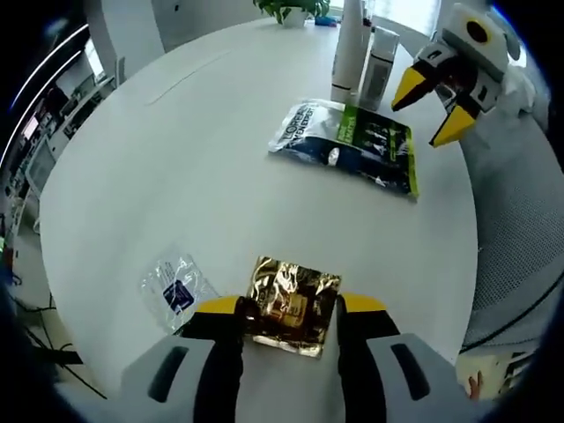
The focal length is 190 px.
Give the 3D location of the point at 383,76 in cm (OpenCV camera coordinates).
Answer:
(11.8, -16.4, 15.8)

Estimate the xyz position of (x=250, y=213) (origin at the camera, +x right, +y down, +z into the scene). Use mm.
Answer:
(-29, 1, 150)

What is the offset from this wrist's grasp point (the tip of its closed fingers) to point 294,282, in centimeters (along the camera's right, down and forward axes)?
(0.9, -0.1, 0.0)

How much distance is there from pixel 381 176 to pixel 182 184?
193 millimetres

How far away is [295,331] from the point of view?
10.9 centimetres

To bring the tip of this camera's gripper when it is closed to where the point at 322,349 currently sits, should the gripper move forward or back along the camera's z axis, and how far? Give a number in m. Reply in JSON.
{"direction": "back", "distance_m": 0.021}

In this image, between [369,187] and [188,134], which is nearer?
[369,187]

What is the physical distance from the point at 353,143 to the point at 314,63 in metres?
0.261

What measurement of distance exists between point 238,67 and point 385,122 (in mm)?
306

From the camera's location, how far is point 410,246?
0.135 meters

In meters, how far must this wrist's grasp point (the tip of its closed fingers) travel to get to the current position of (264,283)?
0.012

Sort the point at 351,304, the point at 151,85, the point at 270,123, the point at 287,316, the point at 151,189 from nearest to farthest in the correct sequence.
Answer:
the point at 351,304 → the point at 287,316 → the point at 151,189 → the point at 270,123 → the point at 151,85

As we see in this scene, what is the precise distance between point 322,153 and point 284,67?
0.815 ft

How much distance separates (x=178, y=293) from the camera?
0.399 feet

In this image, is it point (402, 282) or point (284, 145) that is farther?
point (284, 145)

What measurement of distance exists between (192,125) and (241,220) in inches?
6.30

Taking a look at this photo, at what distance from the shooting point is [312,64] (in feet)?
0.940

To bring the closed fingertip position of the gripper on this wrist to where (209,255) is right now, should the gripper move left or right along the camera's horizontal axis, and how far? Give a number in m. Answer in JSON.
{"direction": "left", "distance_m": 0.058}

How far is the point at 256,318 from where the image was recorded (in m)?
0.114

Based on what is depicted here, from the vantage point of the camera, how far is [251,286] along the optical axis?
125mm

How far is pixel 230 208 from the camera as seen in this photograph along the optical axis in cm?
15.2

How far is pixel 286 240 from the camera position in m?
0.140

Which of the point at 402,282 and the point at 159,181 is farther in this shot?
the point at 159,181

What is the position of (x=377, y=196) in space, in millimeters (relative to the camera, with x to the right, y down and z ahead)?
(83, -15, 155)

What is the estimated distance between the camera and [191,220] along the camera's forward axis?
5.84 inches

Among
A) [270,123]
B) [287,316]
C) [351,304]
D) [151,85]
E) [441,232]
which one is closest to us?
[351,304]
